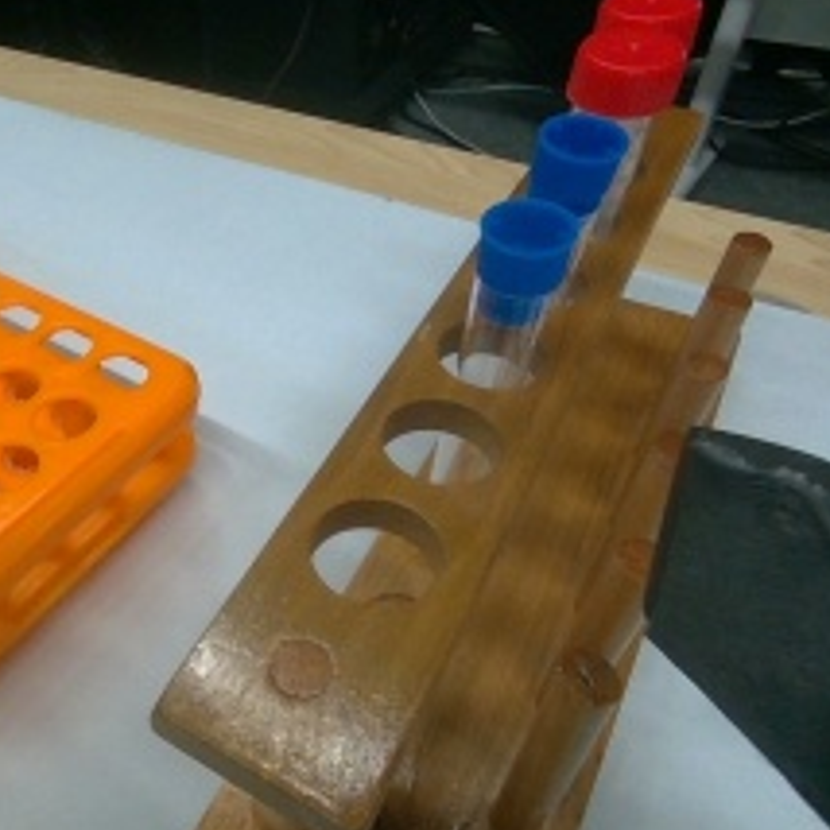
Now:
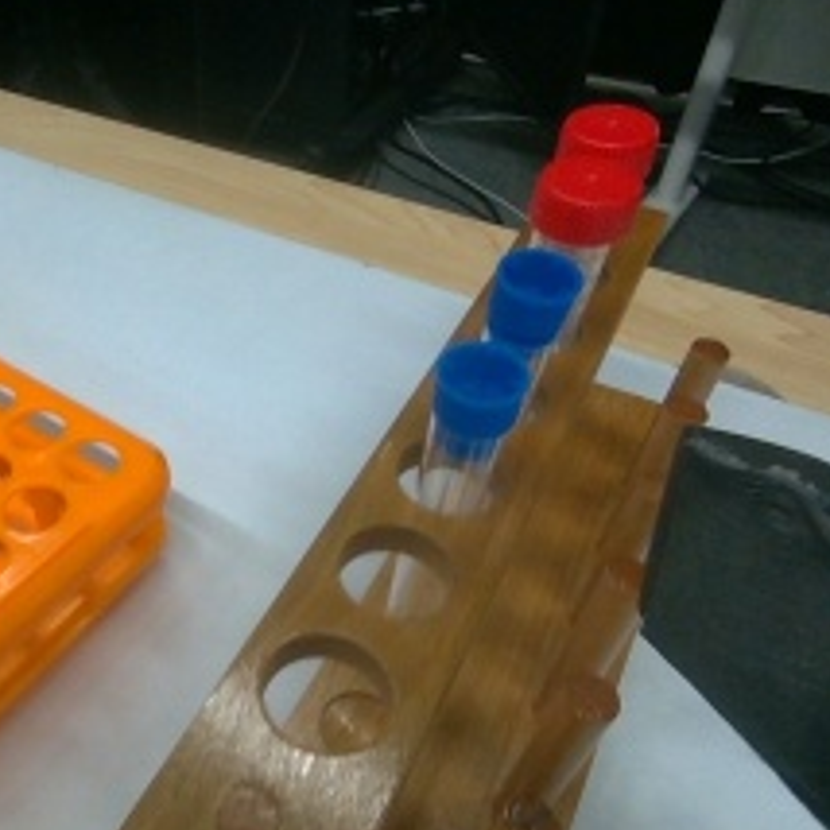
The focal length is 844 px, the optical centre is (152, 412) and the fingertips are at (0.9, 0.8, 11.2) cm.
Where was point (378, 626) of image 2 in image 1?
[424, 491]
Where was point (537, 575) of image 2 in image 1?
[574, 482]
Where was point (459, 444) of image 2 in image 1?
[505, 304]
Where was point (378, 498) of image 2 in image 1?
[420, 375]
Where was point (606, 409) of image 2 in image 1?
[638, 324]
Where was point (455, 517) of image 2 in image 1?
[499, 390]
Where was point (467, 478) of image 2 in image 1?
[508, 357]
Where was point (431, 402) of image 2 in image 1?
[473, 272]
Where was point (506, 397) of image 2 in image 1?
[553, 249]
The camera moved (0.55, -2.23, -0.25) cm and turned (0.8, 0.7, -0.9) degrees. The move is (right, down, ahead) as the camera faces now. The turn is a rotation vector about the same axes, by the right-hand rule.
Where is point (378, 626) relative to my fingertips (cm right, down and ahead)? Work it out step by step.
Same point in image 1: (424, 491)
Lens distortion: small
Without the rotation = (424, 491) rotated by (-0.8, -0.7, 0.9) degrees = (412, 507)
Disparity in y = 507 - 626 = -119 px
Pixels from centre = 507 - 412 = 95 px
Depth = (focal length · move down - pixels from centre · move ahead) / disparity = (844 · (-2.23) - 95 · (-0.25)) / (-119) = (-1882.12 - (-23.75)) / (-119) = -1858.37 / (-119) = 15.6 cm
Right of the camera = (x - centre x) · depth / focal length = (378 - 152) · 15.6 / 844 = 4.2 cm
Down from the camera = (y - centre y) · depth / focal length = (626 - 412) · 15.6 / 844 = 4.0 cm
Offset = (right, down, depth) - fingertips = (4.2, 4.0, 15.6) - (0.9, 0.8, 11.2) = (3.3, 3.2, 4.4) cm
Between the fingers? no
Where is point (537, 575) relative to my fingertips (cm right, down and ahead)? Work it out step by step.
Same point in image 1: (574, 482)
Lens distortion: small
Without the rotation = (574, 482) rotated by (-0.8, -0.7, 0.9) degrees = (560, 500)
Disparity in y = 500 - 575 = -75 px
Pixels from centre = 500 - 412 = 88 px
Depth = (focal length · move down - pixels from centre · move ahead) / disparity = (844 · (-2.23) - 88 · (-0.25)) / (-75) = (-1882.12 - (-22)) / (-75) = -1860.12 / (-75) = 24.8 cm
Right of the camera = (x - centre x) · depth / focal length = (537 - 152) · 24.8 / 844 = 11.3 cm
Down from the camera = (y - centre y) · depth / focal length = (575 - 412) · 24.8 / 844 = 4.8 cm
Offset = (right, down, depth) - fingertips = (11.3, 4.8, 24.8) - (0.9, 0.8, 11.2) = (10.4, 4.0, 13.6) cm
Between the fingers? no
